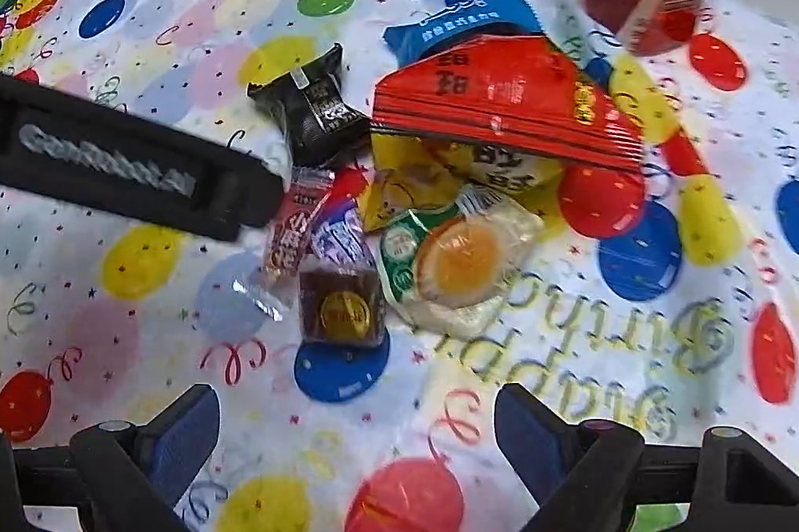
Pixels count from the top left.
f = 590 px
Q: distance from camera to the gold seal? Answer in centimeters. Just the number.
A: 22.5
Q: Tell me if the gold seal is wider than 4 cm.
A: No
